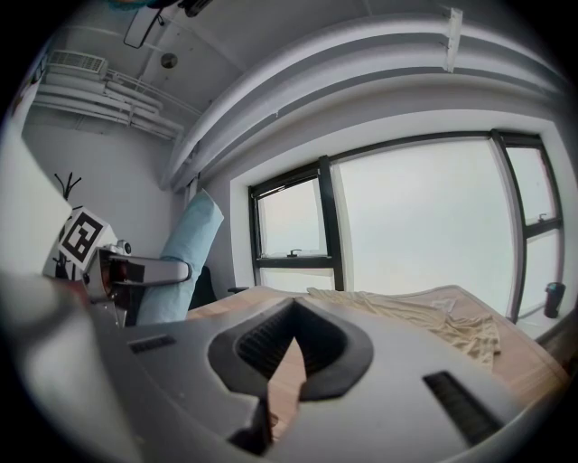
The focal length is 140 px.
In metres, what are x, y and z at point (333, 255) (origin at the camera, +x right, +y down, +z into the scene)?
(0.318, 0.206, 1.029)

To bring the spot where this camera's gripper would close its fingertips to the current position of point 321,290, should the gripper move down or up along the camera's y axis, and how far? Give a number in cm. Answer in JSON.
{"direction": "down", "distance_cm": 33.1}

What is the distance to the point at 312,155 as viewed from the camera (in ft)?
3.538

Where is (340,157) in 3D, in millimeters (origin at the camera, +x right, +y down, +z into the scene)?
(411, -611, 1057)

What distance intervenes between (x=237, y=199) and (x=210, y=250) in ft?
2.274

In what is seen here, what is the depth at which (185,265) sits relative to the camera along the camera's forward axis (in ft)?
0.467

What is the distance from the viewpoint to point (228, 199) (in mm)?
1321

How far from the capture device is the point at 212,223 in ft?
0.661

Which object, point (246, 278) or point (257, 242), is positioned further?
point (257, 242)

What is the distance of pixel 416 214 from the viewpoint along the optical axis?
2.624 feet

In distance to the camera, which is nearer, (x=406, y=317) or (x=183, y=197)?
(x=406, y=317)

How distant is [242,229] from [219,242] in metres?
0.308

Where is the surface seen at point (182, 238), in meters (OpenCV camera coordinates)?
(-0.159, 0.013, 0.165)

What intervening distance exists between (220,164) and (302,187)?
0.987 metres

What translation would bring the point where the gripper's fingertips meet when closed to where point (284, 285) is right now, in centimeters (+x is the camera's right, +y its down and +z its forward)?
(-7.6, 52.4, 123.2)

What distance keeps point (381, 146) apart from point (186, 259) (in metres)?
1.325

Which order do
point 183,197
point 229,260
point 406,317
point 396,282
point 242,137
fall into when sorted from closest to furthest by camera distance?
point 406,317 < point 396,282 < point 242,137 < point 229,260 < point 183,197

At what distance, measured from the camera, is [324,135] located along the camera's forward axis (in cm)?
82.4

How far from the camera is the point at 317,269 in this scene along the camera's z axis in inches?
45.72

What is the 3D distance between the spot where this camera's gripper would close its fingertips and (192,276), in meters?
0.131

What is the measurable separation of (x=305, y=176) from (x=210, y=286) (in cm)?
140.4

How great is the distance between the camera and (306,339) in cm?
8.4

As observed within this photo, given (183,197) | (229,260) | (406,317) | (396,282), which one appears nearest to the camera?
(406,317)

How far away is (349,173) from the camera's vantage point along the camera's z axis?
1073 millimetres

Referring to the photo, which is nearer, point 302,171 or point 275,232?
point 302,171

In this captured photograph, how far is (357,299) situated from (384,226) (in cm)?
61.4

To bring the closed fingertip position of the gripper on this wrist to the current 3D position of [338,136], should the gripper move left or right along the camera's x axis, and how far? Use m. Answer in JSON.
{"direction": "right", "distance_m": 0.326}
